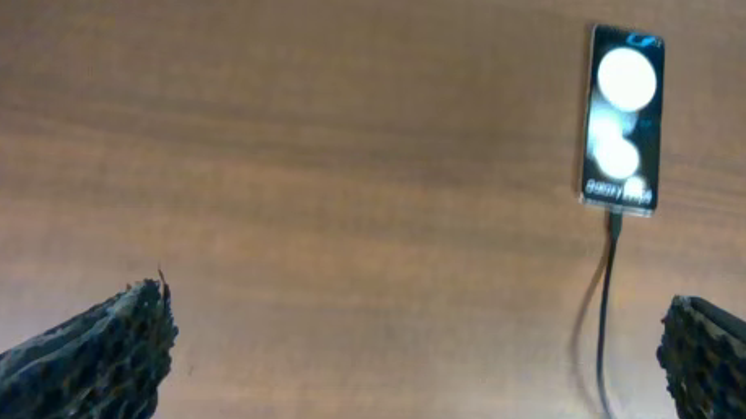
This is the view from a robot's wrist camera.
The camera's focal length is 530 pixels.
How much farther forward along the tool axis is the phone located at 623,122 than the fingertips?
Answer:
~35.3 centimetres.
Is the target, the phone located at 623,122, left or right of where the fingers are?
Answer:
Right.
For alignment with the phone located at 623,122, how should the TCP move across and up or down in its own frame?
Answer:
Right: 17.2 centimetres, down: 12.4 centimetres.
